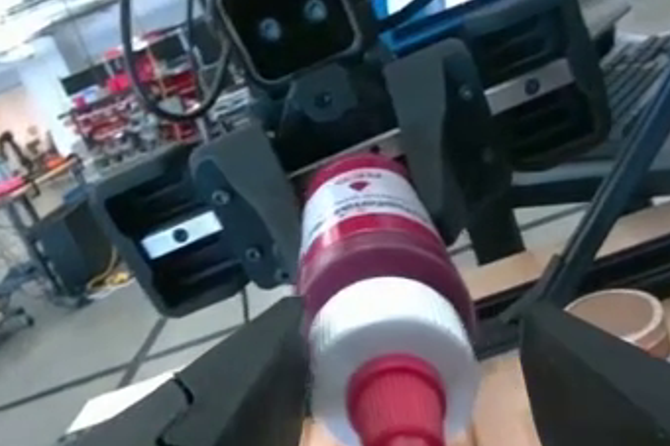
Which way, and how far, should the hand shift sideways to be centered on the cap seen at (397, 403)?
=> 0.004 meters left.
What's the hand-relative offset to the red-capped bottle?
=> 0.005 meters left; 0.007 meters up; 0.006 meters back.
